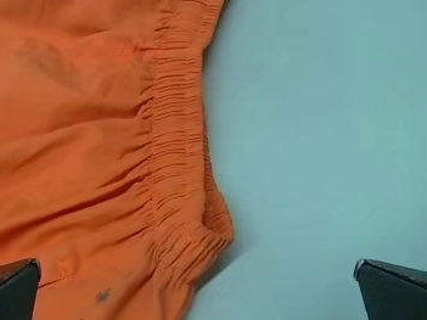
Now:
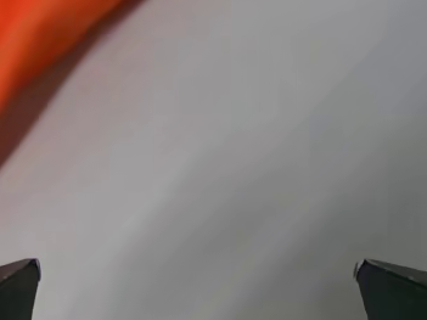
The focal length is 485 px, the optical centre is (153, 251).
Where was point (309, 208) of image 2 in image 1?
out of view
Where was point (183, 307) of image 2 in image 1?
out of view
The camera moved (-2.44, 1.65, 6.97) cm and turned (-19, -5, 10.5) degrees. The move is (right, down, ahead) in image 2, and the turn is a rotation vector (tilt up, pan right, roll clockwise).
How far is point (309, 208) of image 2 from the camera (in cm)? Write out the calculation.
In image 1: out of view, so can't triangulate
Estimated depth ≈ 12.5 cm
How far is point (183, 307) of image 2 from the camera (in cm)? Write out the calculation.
In image 1: out of view, so can't triangulate
Estimated depth ≈ 13.5 cm
